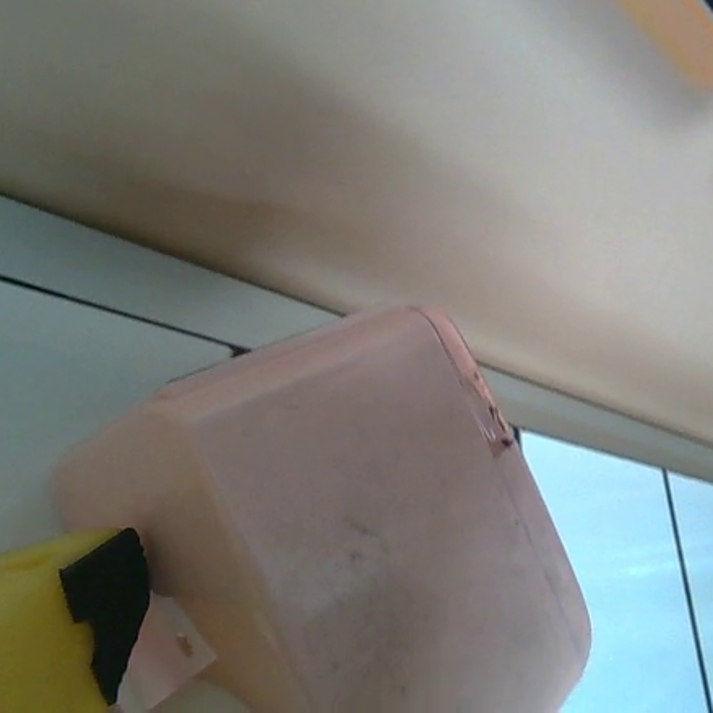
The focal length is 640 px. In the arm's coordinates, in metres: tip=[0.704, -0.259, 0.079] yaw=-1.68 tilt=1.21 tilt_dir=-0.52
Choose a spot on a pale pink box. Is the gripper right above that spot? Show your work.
Pale pink box: pixel (354, 520)
Where the gripper would land: (442, 564)
Error right in the picture ≈ -0.017 m
Error up in the picture ≈ 0.003 m
Picture right, in the arm's axes = (cos(yaw), sin(yaw)) = (cos(-1.68), sin(-1.68)) = (-0.109, -0.994)
Picture up, in the arm's axes = (-sin(yaw), cos(yaw)) = (0.994, -0.109)
Move = error right * picture right + error up * picture up = -0.017 * (-0.109, -0.994) + 0.003 * (0.994, -0.109) = (0.005, 0.017) m
Target = tip + move = (0.704, -0.259) + (0.005, 0.017) = (0.709, -0.242) m
Length of the move = sqrt(0.005^2 + 0.017^2) = 0.018 m
Lined up (within 0.02 m)? 0.018 < 0.02, so yes
